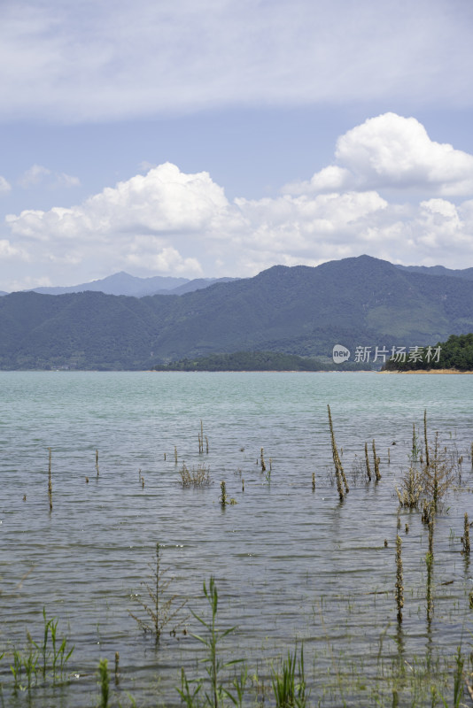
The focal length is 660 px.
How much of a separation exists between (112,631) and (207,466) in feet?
81.4

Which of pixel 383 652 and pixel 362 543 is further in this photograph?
pixel 362 543

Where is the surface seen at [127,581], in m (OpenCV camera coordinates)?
(-2.76, 5.74, 16.69)

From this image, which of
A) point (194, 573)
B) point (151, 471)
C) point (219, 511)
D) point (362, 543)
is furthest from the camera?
point (151, 471)

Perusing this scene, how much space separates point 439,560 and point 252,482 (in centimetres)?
1519

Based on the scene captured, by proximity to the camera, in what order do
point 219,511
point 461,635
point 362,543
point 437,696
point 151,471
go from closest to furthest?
point 437,696 → point 461,635 → point 362,543 → point 219,511 → point 151,471

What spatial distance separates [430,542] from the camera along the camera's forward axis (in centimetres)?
1495

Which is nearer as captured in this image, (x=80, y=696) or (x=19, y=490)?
(x=80, y=696)

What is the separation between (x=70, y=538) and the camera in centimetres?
2119

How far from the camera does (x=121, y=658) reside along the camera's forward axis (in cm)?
1208

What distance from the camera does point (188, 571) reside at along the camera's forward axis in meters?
17.4

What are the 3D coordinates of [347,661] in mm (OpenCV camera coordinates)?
(1990, 5511, 11828)

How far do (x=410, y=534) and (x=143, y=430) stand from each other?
4200 centimetres

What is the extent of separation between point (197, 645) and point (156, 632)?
0.89 metres

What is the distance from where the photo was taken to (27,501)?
27.5m

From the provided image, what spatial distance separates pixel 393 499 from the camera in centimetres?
2798

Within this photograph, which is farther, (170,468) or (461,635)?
(170,468)

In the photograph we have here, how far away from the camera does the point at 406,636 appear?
1294 cm

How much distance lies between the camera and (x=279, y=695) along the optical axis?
30.7ft

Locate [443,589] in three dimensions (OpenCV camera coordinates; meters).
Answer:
(4.90, 5.60, 15.66)

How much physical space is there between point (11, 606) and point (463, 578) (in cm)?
1087

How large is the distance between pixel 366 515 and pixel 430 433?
32.8 meters

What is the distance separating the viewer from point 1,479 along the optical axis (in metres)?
33.4
